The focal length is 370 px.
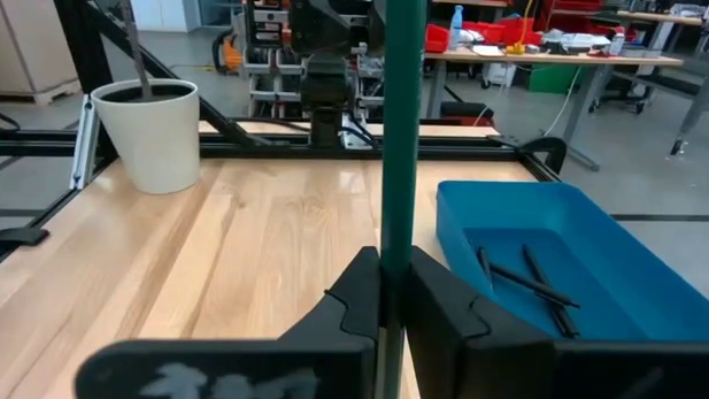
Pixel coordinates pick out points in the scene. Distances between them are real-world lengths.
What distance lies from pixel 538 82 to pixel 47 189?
445.7 cm

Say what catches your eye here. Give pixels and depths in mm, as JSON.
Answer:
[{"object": "thin dark pen", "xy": [403, 127], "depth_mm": 77}, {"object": "white pot", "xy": [151, 135], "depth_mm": 471}]

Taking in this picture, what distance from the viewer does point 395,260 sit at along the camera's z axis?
89mm

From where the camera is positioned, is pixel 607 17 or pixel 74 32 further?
pixel 607 17

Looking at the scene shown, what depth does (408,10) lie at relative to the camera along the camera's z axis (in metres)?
0.07

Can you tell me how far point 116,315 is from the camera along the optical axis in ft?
1.13

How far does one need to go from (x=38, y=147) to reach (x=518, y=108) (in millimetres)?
3744

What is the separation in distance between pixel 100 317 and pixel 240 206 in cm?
21.6

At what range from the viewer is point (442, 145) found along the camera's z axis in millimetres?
720

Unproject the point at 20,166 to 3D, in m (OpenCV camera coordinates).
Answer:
(-2.173, -0.216, 2.375)

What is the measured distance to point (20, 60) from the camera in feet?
9.97

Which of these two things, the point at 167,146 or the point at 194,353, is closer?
the point at 194,353

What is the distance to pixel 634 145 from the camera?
3.13 meters

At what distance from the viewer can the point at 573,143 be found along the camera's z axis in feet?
10.23

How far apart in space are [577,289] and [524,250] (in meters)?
0.07

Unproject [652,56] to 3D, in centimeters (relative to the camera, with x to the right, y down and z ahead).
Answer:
(203.0, -97.2, 251.1)

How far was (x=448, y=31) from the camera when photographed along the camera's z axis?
213.7 cm

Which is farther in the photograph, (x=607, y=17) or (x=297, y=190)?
(x=607, y=17)
